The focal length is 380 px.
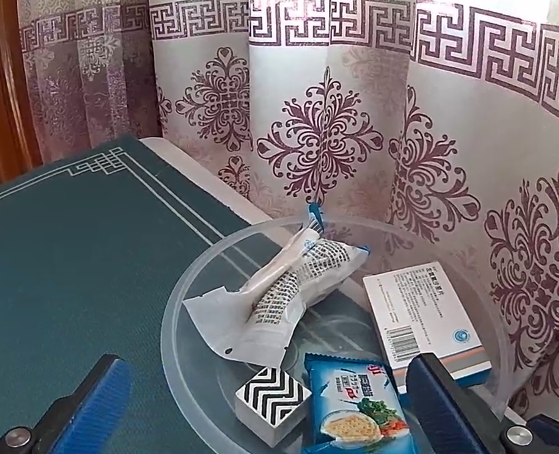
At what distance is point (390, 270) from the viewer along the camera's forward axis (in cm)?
30.0

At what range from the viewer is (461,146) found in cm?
24.1

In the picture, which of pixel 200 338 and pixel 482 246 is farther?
pixel 482 246

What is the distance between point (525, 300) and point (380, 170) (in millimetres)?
212

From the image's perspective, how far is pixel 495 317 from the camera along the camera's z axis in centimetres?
22.6

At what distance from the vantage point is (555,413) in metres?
0.179

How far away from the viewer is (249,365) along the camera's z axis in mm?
226

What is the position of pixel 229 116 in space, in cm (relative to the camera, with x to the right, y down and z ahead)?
(-6.8, -15.2, 49.8)

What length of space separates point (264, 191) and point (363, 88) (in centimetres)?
14.2

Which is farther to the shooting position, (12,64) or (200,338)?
(12,64)

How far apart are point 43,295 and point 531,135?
1.230ft

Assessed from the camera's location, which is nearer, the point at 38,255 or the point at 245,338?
the point at 245,338

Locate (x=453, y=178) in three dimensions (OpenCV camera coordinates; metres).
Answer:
(0.128, -0.037, 0.256)

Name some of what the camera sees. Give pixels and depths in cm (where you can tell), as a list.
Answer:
- green table (12, 312): 25.0 cm
- patterned curtain (451, 129): 24.0 cm
- white-and-blue box (424, 324): 22.8 cm
- black-and-white zigzag block (271, 400): 17.9 cm
- clear plastic bowl (182, 373)
- blue cracker packet (356, 425): 15.3 cm

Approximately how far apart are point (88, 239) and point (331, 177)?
0.255 meters

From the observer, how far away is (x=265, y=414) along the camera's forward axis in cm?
17.2

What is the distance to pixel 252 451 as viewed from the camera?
155 mm

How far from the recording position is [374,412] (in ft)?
0.533
